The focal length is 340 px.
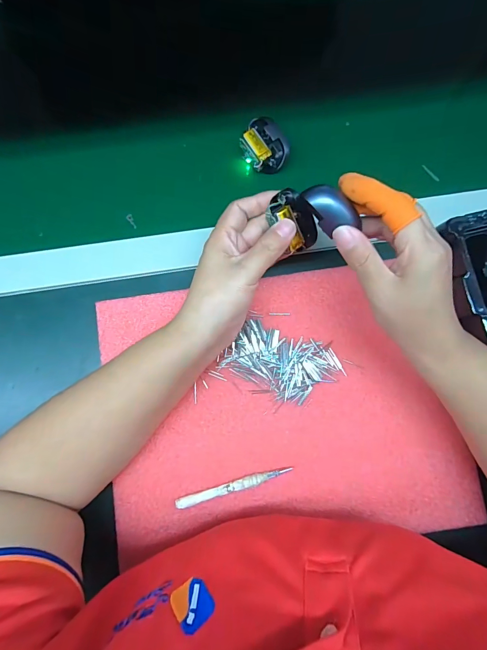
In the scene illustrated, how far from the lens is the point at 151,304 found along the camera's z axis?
1.133 ft

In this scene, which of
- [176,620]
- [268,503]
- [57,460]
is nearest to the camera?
[176,620]

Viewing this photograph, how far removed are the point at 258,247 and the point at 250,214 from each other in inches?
1.76

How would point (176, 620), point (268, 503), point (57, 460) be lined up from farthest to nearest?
point (268, 503)
point (57, 460)
point (176, 620)

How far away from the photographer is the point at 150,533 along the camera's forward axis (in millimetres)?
317

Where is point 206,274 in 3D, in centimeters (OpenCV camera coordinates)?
(-3.0, -4.0, 27.4)

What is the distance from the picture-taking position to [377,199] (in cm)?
24.0

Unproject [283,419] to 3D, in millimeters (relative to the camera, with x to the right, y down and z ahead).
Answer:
(39, 93, 333)

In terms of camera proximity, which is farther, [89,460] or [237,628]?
[89,460]

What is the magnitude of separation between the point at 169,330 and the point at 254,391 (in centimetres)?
11.0

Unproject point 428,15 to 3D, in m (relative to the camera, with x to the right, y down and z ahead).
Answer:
(0.282, -0.473, 0.521)

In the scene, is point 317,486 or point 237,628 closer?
point 237,628

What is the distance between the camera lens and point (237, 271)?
26.9 centimetres

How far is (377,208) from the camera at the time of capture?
9.54 inches

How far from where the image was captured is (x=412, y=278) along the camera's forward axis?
241 mm

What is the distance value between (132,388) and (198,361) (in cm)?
5.4

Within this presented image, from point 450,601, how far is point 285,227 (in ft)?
0.87

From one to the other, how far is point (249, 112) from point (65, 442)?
63.3 cm

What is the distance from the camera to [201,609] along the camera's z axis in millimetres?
206

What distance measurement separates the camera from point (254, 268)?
26.9 centimetres

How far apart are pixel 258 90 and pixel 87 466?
0.66 meters

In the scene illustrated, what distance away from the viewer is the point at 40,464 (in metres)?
0.27

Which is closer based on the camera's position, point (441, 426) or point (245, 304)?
point (245, 304)
